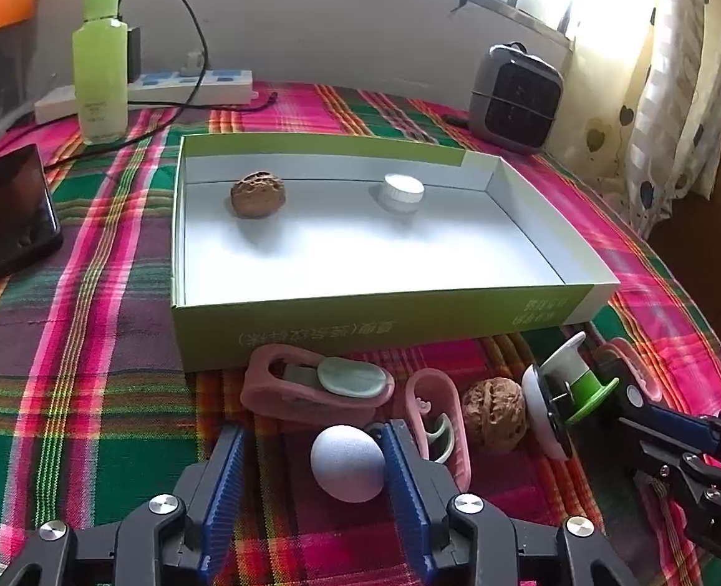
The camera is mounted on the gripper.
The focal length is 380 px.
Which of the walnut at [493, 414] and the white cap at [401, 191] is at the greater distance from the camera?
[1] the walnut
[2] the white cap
2
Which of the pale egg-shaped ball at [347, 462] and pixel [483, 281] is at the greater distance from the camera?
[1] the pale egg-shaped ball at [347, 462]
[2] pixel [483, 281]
2
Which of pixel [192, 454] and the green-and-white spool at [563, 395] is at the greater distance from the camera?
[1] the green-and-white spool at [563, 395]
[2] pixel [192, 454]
1
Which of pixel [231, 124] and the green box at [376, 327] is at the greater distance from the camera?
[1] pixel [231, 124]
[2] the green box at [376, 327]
1
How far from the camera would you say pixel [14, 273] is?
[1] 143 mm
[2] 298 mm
1
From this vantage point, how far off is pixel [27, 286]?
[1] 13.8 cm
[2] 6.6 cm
1
